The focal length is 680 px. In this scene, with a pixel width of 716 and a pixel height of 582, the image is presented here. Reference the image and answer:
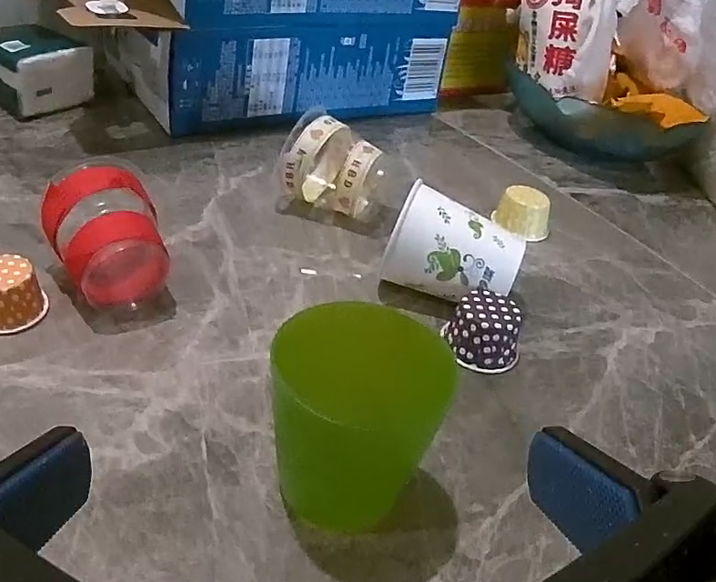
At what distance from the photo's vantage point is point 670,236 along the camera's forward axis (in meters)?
0.559

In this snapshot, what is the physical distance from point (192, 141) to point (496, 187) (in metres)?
0.267

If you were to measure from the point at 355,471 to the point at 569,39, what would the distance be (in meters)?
0.513

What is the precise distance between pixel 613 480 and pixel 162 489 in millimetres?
223

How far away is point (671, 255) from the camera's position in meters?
0.532

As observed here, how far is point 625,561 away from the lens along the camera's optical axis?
74 mm

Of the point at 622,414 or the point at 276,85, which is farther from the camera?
the point at 276,85

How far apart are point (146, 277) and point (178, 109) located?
0.790 feet

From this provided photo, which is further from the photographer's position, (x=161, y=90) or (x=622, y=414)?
(x=161, y=90)

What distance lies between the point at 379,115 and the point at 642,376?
39.3 centimetres

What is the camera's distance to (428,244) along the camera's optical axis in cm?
39.4

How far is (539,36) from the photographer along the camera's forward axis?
0.622 meters

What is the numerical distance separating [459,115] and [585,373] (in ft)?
1.334

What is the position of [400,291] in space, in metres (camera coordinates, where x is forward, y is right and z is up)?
(0.432, 0.027, 0.000)

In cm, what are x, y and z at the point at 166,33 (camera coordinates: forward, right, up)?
(51.8, -15.6, 21.4)

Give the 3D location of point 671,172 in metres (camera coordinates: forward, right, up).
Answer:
(0.687, 0.349, 0.129)

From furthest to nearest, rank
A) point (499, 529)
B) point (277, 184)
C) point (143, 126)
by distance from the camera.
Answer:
point (143, 126) → point (277, 184) → point (499, 529)

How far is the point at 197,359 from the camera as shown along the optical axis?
0.353m

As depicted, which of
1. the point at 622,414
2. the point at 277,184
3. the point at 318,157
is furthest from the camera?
the point at 277,184

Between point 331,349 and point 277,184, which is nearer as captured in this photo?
point 331,349

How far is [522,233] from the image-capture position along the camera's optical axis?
509 millimetres

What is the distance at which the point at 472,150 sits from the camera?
2.112 feet

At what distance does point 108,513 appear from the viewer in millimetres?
266
